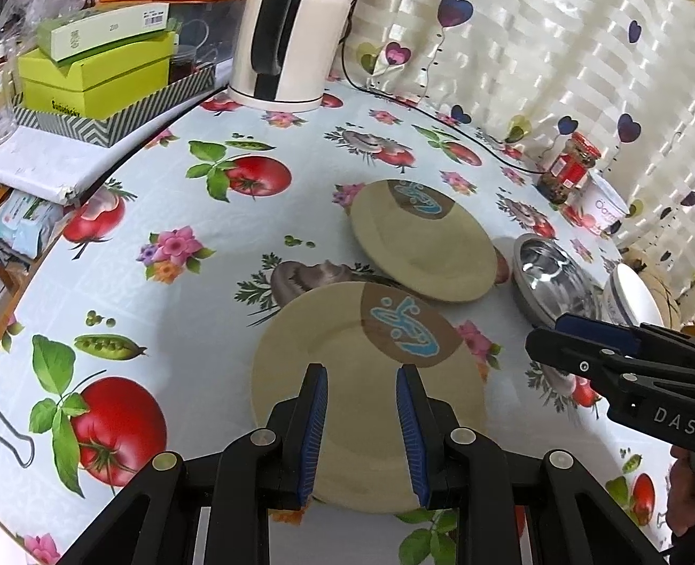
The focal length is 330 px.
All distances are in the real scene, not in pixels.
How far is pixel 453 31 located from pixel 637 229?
2.128ft

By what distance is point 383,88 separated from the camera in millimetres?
569

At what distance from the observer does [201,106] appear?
361mm

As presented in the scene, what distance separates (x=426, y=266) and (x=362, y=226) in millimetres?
67

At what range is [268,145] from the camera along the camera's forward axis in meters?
0.339

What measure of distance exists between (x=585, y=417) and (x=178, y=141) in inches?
20.10

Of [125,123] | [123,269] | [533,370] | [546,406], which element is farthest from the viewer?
[125,123]

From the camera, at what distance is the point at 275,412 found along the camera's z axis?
9.4 cm

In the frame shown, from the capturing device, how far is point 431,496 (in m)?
0.064

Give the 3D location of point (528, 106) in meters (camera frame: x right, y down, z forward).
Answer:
(0.354, -0.352, 0.511)

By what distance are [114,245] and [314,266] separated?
0.166 metres

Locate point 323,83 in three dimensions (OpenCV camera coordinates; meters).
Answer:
(-0.036, -0.287, 0.413)

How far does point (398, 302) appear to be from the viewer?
0.230m

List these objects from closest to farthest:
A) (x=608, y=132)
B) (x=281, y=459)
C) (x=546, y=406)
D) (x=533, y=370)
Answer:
(x=281, y=459), (x=546, y=406), (x=533, y=370), (x=608, y=132)

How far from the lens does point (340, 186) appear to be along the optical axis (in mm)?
327

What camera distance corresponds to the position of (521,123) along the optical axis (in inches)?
21.26

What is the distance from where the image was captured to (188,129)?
323mm

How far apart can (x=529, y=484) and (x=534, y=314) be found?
24.4 centimetres

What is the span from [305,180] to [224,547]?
1.030 ft

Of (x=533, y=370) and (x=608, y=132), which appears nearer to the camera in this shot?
(x=533, y=370)

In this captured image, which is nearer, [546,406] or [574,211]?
[546,406]

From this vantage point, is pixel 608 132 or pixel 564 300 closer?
pixel 564 300

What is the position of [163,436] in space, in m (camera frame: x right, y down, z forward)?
(-0.106, 0.087, 0.152)
